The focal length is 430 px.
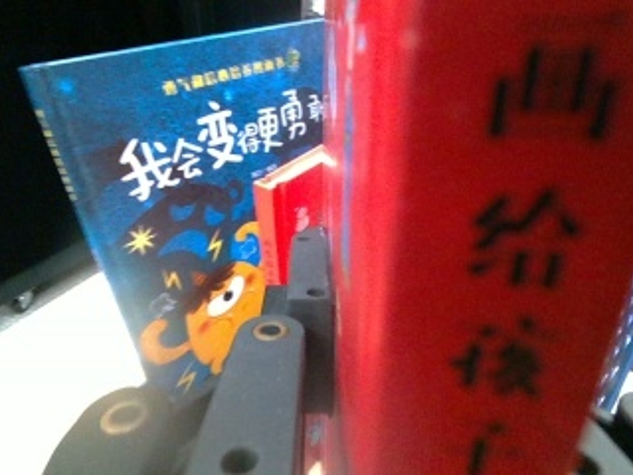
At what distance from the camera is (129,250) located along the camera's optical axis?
0.25 metres

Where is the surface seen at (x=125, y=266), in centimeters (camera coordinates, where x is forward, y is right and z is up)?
(24.8, -11.1, -1.7)

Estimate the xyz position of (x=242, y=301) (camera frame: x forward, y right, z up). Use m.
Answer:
(0.322, -0.056, -0.048)

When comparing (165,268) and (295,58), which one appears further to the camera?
(295,58)

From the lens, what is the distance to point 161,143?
0.803 feet

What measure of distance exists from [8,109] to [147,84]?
36.47 inches

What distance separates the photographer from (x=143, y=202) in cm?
24.6

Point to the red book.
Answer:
(527,228)

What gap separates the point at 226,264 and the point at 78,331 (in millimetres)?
258

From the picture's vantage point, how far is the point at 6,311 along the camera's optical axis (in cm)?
135.6

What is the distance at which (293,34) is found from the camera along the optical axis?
296mm

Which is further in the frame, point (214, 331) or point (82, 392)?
point (82, 392)

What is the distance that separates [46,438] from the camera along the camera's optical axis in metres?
0.35

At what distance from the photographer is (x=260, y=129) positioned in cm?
29.4

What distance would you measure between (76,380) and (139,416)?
41.0cm

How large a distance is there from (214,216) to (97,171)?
0.262 feet

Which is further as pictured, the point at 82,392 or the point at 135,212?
the point at 82,392

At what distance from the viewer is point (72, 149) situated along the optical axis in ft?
0.69
